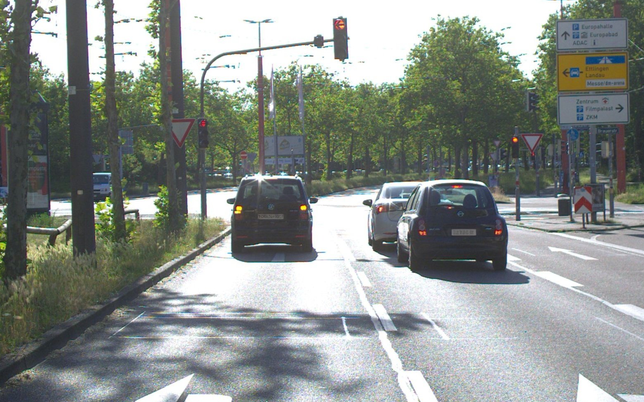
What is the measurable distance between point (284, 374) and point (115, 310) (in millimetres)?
4496

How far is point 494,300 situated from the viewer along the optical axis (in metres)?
18.4

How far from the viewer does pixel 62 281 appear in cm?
1564

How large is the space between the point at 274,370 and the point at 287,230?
1789 centimetres

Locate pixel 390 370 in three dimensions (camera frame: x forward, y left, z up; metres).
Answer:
(11.62, -0.56, -1.38)

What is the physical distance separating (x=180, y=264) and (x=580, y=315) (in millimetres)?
8881

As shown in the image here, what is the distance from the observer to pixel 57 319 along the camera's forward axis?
13.8 m

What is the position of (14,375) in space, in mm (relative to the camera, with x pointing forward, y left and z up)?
(10333, 2236, -1263)

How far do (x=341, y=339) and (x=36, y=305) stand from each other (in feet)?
10.2

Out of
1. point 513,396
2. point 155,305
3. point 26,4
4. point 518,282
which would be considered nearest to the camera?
point 513,396

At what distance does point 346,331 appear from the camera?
14497 mm

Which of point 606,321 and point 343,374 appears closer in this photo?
point 343,374

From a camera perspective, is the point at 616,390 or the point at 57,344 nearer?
the point at 616,390

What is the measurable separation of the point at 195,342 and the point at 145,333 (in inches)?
36.7

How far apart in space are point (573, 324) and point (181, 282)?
24.8 ft

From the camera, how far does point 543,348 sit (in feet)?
42.9

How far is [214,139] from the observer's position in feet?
128

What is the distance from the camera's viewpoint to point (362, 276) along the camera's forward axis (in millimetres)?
22872

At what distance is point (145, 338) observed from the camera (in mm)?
13774

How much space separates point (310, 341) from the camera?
1362 cm

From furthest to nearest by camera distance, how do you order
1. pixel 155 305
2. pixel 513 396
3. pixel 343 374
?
pixel 155 305 > pixel 343 374 > pixel 513 396

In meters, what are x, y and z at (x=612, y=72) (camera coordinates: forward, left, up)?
(43.68, -8.97, 3.94)

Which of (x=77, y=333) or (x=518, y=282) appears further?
(x=518, y=282)
